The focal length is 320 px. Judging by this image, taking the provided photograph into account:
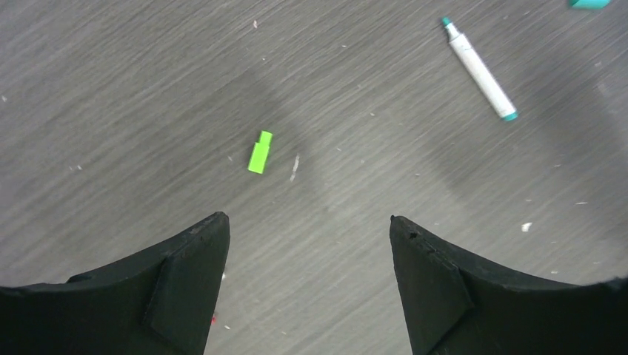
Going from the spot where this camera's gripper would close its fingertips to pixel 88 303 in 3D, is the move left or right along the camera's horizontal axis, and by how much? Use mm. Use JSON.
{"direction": "left", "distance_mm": 37}

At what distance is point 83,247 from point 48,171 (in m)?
0.068

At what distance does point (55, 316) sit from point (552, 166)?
1.263 ft

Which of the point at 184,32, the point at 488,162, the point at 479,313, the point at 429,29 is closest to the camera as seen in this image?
the point at 479,313

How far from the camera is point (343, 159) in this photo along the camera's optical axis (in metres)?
0.286

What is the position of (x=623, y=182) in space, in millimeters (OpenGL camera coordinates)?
(321, -3, -328)

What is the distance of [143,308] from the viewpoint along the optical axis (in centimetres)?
7.4

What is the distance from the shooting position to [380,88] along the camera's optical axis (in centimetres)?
28.1

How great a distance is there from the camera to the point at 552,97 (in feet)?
0.998

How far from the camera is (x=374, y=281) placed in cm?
30.7

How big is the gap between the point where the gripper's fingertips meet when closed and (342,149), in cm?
14.5

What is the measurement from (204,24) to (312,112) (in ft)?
0.364

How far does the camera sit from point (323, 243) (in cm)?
29.4

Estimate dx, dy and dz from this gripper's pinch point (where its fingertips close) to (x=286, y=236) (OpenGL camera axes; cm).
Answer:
(-2.2, -3.3, -13.9)

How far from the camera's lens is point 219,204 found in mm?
277

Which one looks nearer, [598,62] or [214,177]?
[214,177]

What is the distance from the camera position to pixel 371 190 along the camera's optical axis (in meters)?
0.293

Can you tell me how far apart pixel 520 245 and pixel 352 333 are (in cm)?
19.1

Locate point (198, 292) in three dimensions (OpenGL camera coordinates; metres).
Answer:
(-0.039, -0.038, -0.108)

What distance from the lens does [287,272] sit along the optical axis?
294 millimetres

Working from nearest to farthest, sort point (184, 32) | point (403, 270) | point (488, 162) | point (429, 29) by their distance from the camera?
point (403, 270) → point (184, 32) → point (429, 29) → point (488, 162)

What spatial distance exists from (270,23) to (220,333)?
0.911 ft

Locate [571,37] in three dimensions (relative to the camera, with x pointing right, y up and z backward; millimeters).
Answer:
(242, 134, -298)

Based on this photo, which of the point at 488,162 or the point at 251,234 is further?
the point at 488,162

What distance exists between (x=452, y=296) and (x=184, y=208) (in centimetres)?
24.1

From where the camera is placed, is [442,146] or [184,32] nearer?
[184,32]

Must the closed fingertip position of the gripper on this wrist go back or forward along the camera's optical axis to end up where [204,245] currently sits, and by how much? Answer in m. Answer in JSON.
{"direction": "back", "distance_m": 0.036}
